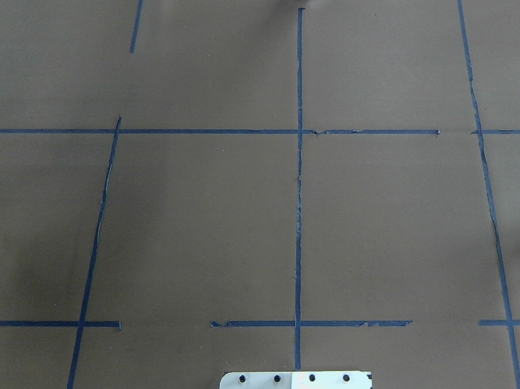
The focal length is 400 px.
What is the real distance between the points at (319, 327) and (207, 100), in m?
0.550
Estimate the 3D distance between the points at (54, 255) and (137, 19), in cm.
58.7
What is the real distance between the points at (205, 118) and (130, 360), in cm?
50.6
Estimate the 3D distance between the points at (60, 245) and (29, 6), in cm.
64.5
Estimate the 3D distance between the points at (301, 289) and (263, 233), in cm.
13.5
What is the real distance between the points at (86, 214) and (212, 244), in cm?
26.9
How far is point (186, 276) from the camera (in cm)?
78.8
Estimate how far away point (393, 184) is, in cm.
85.4
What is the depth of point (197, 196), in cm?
84.1
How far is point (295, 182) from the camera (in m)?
0.855
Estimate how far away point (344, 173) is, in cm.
86.3
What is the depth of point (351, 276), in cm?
78.8
